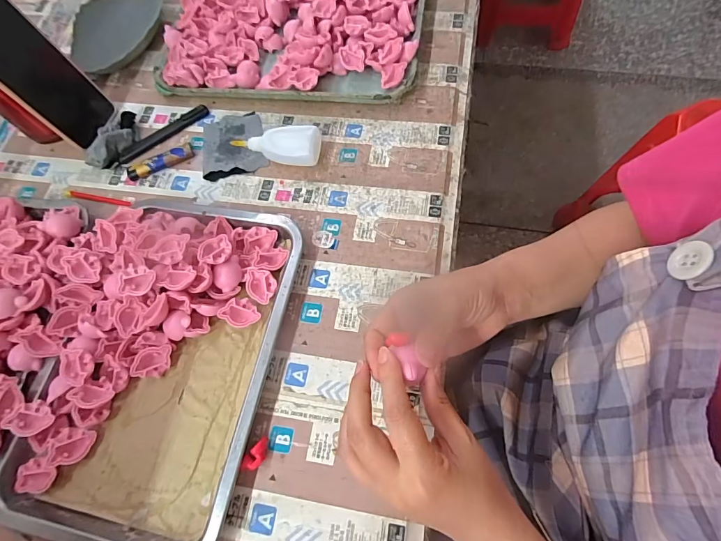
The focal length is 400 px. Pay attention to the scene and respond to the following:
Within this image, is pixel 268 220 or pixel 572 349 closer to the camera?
pixel 572 349

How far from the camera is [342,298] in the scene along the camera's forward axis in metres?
0.39

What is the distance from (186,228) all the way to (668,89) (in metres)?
1.62

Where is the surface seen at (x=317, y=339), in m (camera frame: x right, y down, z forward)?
(-0.041, 0.066, 0.375)

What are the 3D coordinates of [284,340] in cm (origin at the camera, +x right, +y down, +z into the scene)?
(-7.2, 6.7, 37.7)

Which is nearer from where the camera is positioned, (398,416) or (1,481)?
(398,416)

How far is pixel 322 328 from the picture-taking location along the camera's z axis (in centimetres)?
37.9

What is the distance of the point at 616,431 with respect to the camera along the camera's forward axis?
0.838ft

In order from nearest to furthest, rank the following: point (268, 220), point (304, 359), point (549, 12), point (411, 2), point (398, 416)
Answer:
point (398, 416) < point (304, 359) < point (268, 220) < point (411, 2) < point (549, 12)

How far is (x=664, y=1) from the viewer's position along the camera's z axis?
1456 millimetres

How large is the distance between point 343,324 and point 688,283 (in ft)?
0.85

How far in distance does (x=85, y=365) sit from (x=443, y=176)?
39.5cm

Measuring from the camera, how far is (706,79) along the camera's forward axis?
4.305 ft

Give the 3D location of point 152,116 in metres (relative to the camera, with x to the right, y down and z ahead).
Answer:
(-0.269, -0.200, 0.511)

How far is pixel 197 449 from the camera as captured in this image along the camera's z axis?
0.34 m

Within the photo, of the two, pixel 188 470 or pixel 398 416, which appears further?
pixel 188 470

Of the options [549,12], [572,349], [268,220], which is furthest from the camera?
[549,12]

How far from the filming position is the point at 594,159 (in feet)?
4.07

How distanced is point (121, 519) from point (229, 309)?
0.619 feet

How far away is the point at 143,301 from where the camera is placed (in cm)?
37.4

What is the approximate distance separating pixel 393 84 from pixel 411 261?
0.744ft

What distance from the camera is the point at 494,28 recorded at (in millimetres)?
1408

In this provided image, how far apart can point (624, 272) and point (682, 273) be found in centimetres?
4.8
